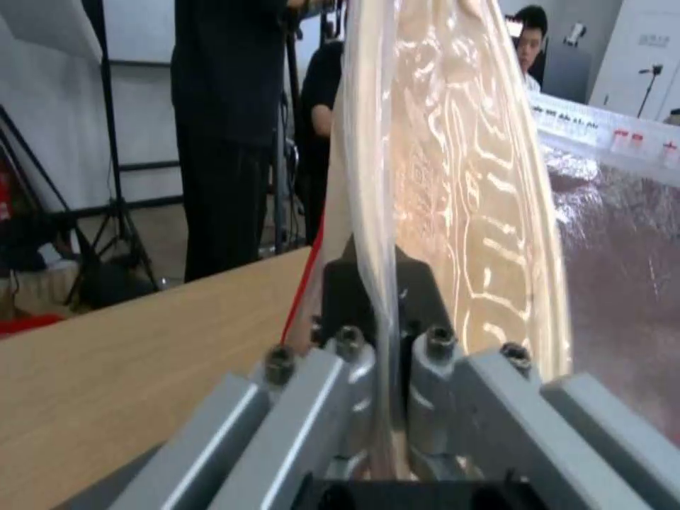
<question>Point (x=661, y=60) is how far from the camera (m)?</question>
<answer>3.37 metres.</answer>
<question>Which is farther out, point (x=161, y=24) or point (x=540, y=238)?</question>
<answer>Point (x=161, y=24).</answer>
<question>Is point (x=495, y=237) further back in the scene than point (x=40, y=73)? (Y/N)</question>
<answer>N.</answer>
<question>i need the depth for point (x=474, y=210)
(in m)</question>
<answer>0.18 metres.</answer>
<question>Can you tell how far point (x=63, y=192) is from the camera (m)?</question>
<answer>2.29 metres.</answer>
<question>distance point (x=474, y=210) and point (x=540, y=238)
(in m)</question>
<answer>0.03 metres.</answer>
